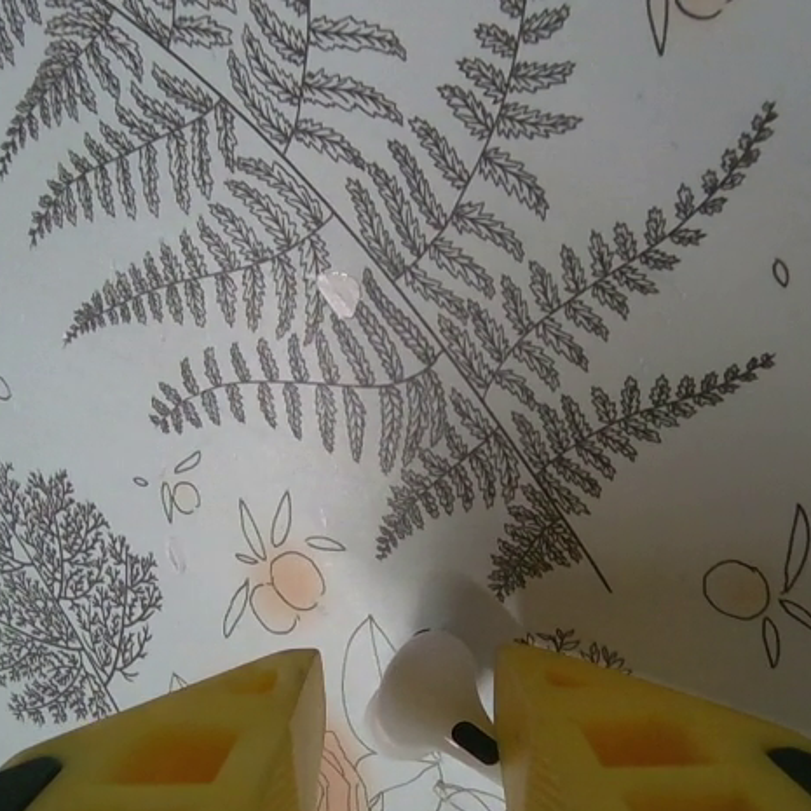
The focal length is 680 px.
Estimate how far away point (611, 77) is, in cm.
8.1
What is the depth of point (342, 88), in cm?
9.3
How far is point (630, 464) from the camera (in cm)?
9.0
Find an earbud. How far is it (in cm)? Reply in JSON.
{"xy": [424, 710], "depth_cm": 9.1}
